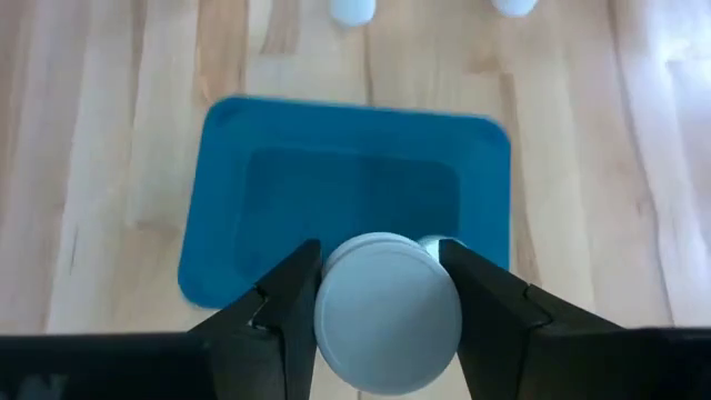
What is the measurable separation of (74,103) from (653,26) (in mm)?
488

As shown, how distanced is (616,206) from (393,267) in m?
0.28

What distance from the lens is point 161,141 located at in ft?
0.93

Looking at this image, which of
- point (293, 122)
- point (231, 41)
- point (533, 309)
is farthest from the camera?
point (231, 41)

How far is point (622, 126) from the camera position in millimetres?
291

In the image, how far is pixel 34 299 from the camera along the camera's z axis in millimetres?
261

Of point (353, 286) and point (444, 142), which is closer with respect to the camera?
point (353, 286)

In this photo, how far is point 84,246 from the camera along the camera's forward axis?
0.879ft

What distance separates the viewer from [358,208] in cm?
27.5

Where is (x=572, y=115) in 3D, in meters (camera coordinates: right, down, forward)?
(0.179, -0.069, 0.292)

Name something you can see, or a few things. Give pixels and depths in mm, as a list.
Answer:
- white pill bottle (388, 311): 83 mm

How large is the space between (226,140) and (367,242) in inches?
6.84

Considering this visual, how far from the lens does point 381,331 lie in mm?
83

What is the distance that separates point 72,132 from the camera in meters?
0.28

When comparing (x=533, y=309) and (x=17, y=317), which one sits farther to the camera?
(x=17, y=317)

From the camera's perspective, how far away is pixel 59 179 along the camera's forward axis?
0.28m

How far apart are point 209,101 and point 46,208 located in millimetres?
147

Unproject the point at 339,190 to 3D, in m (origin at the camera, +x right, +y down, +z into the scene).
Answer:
(-0.010, -0.007, 0.278)
